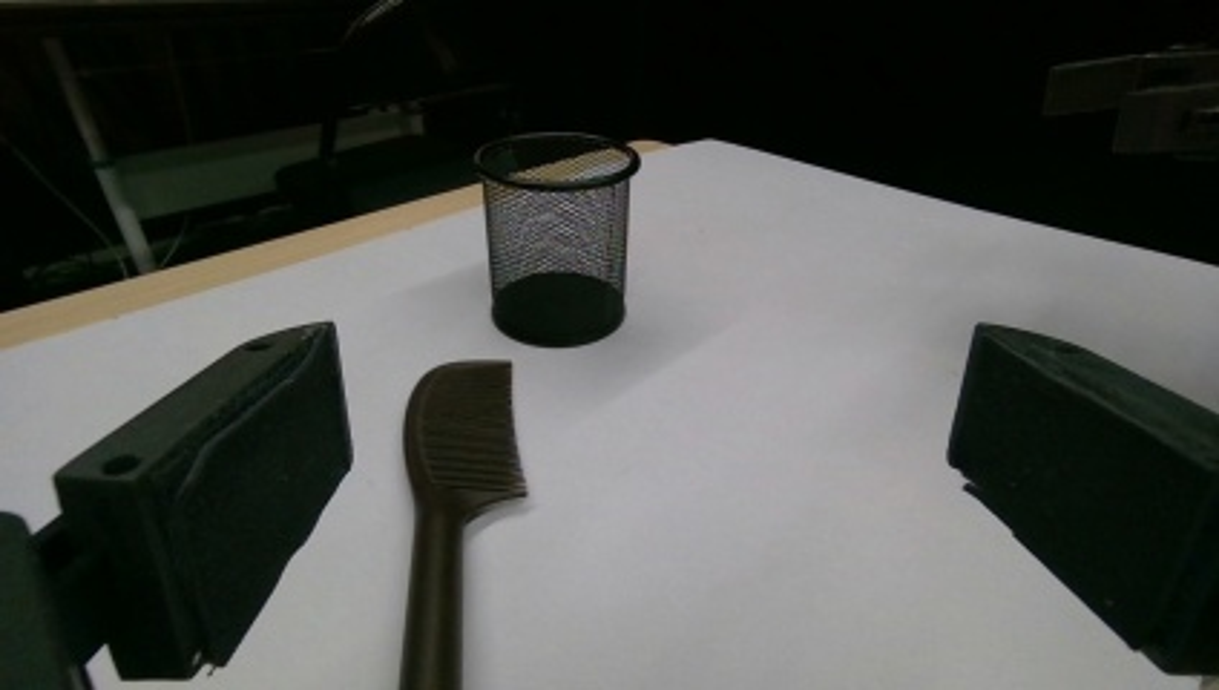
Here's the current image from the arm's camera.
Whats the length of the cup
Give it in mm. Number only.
128
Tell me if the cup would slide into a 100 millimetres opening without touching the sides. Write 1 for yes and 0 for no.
1
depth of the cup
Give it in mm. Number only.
346
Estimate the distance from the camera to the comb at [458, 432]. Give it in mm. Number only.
291
